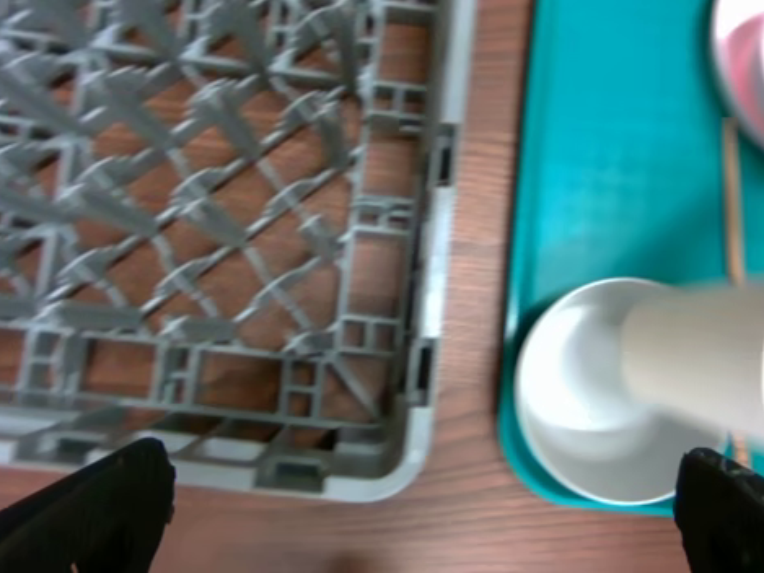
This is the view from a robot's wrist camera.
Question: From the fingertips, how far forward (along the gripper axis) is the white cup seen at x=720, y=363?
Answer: 110 mm forward.

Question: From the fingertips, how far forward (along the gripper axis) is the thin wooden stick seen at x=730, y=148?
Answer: 277 mm forward.

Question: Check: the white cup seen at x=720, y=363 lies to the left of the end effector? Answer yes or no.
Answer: no

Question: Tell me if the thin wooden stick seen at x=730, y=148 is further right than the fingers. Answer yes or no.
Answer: yes

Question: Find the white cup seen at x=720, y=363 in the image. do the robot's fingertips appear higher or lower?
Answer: Lower.

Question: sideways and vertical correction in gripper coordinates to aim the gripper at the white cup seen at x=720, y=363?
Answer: 122 mm right and 54 mm down.

